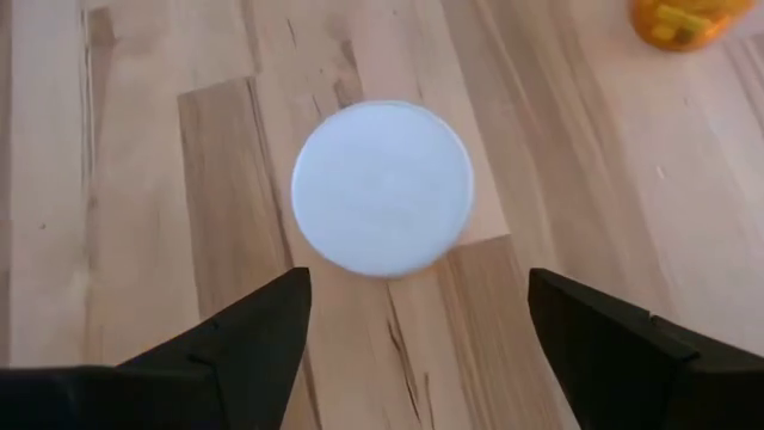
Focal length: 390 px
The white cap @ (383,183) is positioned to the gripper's left.
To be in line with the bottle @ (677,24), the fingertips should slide 0.102 m to the right.
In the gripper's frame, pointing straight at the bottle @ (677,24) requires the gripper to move up.
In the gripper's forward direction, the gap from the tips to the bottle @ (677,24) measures 0.072 m.
